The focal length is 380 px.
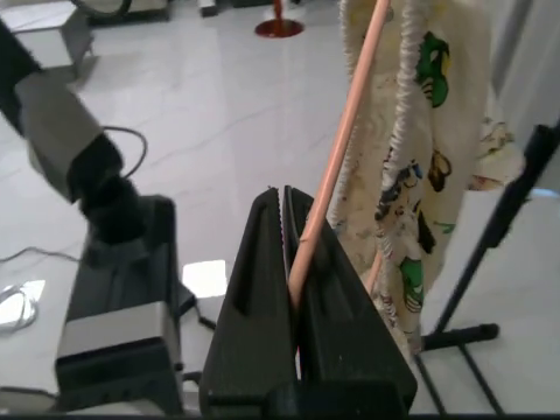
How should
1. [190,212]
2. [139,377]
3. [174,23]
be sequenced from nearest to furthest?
[139,377], [190,212], [174,23]

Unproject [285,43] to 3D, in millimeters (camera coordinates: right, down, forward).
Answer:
(37, -1227, 2796)

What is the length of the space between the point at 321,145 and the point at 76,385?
5.278ft

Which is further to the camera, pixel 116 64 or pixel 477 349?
pixel 116 64

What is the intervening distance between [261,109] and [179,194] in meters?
0.78

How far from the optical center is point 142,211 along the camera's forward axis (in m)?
0.55

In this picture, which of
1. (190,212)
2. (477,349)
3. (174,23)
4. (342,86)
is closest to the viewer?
(477,349)

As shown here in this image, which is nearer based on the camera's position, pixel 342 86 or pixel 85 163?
pixel 85 163

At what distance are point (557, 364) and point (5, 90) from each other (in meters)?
1.44

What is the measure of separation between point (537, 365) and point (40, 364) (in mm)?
1459

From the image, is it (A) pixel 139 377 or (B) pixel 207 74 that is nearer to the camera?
(A) pixel 139 377

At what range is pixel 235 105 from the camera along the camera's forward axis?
220.1 centimetres

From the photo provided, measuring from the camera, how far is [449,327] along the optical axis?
1212mm

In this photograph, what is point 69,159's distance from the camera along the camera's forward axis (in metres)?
0.44

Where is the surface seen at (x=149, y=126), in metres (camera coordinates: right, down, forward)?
(-0.732, -0.471, 2.085)

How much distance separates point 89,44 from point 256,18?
1391 millimetres

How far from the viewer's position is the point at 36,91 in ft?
1.46

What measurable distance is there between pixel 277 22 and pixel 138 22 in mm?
1387

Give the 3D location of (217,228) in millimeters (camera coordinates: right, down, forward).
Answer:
(-250, 72, 1508)

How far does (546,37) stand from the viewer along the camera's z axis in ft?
4.60

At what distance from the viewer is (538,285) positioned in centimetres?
130.8

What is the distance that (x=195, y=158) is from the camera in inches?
72.80

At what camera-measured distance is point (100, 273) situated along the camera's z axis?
0.52m
